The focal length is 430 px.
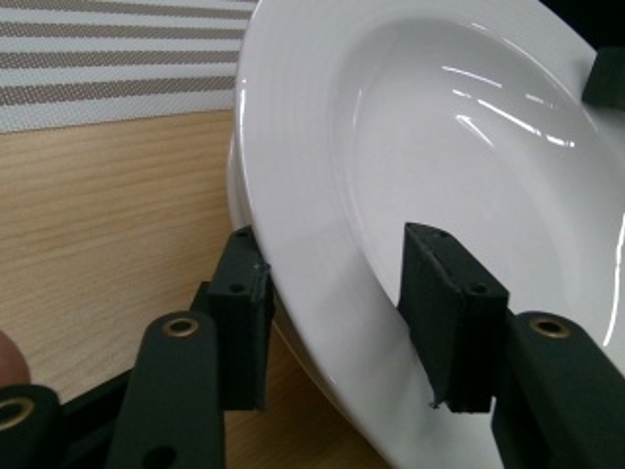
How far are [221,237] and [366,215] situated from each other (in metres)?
0.059

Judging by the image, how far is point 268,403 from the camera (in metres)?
0.137

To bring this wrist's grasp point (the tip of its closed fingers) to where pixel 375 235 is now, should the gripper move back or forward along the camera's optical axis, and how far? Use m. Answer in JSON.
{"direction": "forward", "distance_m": 0.033}

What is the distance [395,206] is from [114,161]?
11.3cm

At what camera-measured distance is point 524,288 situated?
17.9 cm

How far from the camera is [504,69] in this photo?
0.614 feet

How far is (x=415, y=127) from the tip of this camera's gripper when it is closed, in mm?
90

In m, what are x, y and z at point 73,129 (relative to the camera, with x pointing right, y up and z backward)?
(-0.098, 0.043, -0.170)

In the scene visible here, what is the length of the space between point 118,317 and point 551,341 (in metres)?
0.121

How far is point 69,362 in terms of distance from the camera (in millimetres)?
120

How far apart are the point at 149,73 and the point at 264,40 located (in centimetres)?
13.0

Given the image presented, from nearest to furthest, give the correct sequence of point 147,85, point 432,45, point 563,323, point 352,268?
point 563,323
point 352,268
point 432,45
point 147,85

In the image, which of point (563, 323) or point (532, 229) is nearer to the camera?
point (563, 323)

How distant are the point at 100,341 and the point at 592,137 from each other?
0.715 ft

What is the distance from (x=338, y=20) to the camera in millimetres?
132

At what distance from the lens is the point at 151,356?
0.061 meters

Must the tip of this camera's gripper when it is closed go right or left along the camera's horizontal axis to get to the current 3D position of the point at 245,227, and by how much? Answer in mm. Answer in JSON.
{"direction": "left", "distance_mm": 22}

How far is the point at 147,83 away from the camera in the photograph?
8.10 inches

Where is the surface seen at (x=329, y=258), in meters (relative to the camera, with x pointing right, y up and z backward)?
(0.004, -0.005, -0.092)

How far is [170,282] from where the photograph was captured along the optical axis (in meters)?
0.149

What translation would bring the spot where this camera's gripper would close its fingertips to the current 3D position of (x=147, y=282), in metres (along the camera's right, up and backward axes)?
(-0.064, -0.009, -0.031)

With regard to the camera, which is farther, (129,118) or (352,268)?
(129,118)

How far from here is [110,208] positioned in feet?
0.512

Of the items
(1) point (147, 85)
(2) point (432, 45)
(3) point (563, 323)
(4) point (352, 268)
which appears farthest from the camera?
(1) point (147, 85)

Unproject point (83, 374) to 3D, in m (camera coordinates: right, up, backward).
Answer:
(-0.066, -0.040, -0.120)

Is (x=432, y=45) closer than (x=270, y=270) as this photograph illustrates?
No

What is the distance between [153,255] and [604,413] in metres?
0.137
